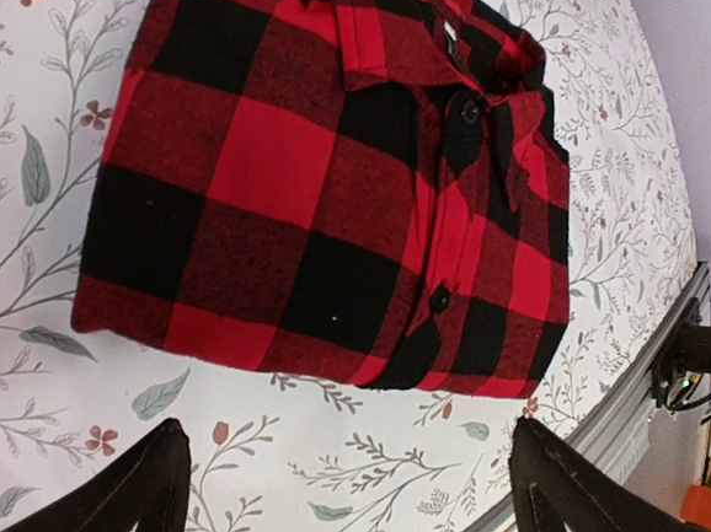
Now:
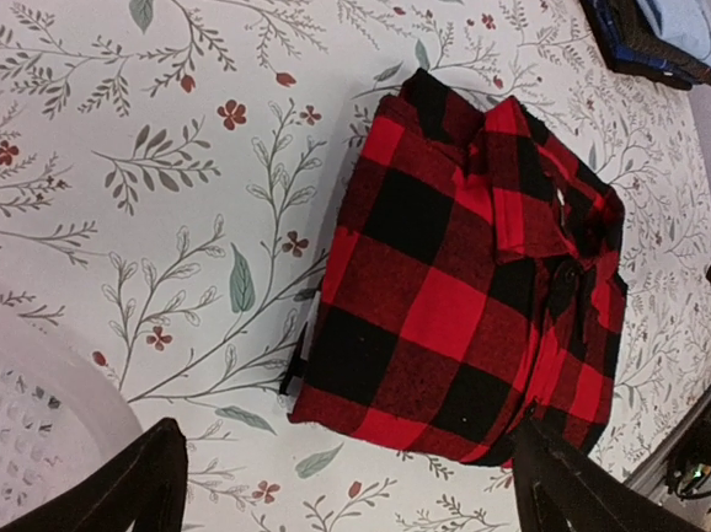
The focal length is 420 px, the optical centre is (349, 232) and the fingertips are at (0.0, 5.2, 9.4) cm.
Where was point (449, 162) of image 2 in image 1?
out of view
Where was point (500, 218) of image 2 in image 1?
[346, 35]
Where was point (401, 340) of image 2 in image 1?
[210, 203]
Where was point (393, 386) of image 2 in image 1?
[206, 270]
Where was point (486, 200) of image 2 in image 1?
[326, 18]
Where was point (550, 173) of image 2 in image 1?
[429, 0]
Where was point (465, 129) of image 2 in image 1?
out of view
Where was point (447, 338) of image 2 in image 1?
[280, 195]
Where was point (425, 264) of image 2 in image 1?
[231, 95]
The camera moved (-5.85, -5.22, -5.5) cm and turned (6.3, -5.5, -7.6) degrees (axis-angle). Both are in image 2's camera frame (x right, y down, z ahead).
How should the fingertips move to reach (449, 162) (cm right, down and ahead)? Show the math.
Match in image 1: out of view, so can't triangulate
Depth: about 23.1 cm
Right of the camera: about 5.7 cm
Down from the camera: about -4.0 cm
From the fingertips = (right, down, depth) - fingertips = (5.7, -4.0, 23.1) - (0.0, 5.2, 9.4) = (5.7, -9.2, 13.7) cm
Is that point where the fingertips would close? no
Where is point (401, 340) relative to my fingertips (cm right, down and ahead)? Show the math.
Match in image 1: (210, 203)
Lens distortion: small
Corrected for the turn = (210, 203) rotated by (-6.3, 5.5, 7.6) degrees = (256, 234)
Parallax in x = 256 - 401 = -145 px
Pixels from centre = 256 - 349 = -93 px
Depth = (focal length * move right - pixels from centre * move ahead) / parallax = (420 * (-5.85) - (-93) * (-5.5)) / (-145) = (-2457 - 511.5) / (-145) = -2968.5 / (-145) = 20.5 cm
Right of the camera = (x - centre x) * depth / focal length = (401 - 349) * 20.5 / 420 = 2.5 cm
Down from the camera = (y - centre y) * depth / focal length = (340 - 232) * 20.5 / 420 = 5.3 cm
From the fingertips = (right, down, depth) - fingertips = (2.5, 5.3, 20.5) - (0.0, 5.2, 9.4) = (2.5, 0.1, 11.1) cm
Is that point where the fingertips would close? no
